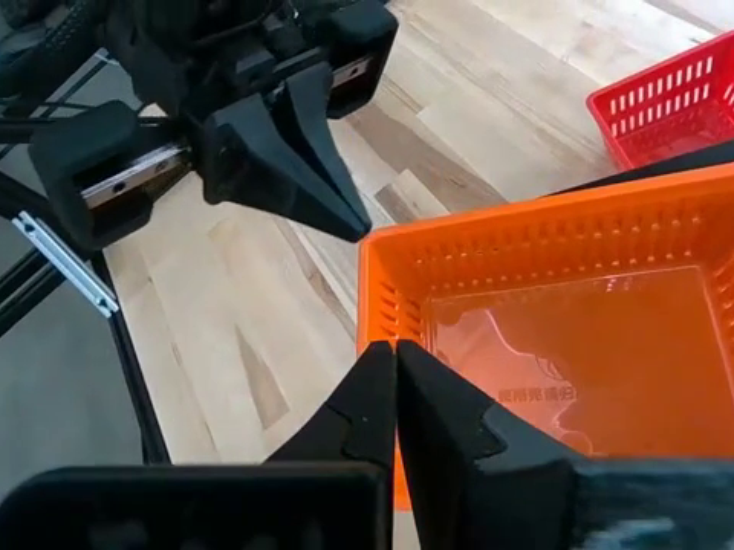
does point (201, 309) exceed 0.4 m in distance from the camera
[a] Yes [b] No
a
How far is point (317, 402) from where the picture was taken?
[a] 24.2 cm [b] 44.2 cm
b
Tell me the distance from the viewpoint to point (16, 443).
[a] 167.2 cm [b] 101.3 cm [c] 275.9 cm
a
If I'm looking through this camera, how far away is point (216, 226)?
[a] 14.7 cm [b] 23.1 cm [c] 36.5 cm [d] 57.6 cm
d
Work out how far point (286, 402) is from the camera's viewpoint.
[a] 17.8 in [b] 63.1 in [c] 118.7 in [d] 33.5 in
a
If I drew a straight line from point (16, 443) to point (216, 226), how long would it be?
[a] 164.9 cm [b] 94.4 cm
a
